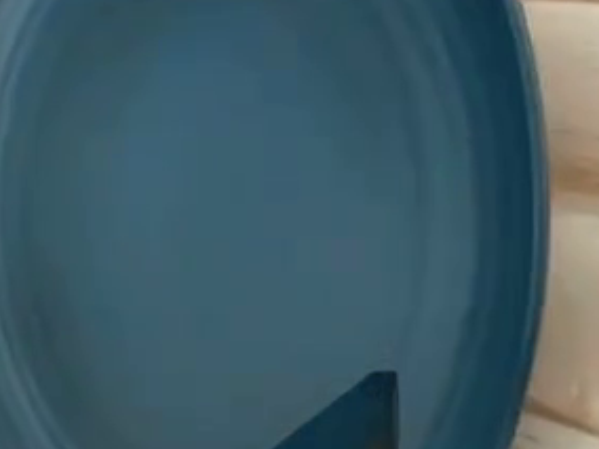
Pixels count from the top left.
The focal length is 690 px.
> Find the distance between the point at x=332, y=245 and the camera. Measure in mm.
Looks like 181 mm.
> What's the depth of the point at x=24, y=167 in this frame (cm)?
Maybe 25.9 cm.
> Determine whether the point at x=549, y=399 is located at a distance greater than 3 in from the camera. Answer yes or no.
Yes.
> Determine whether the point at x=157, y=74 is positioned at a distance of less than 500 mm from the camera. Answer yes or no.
Yes.
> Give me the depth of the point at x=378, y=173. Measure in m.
0.172 m, roughly.
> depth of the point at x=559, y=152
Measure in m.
0.146 m or so.
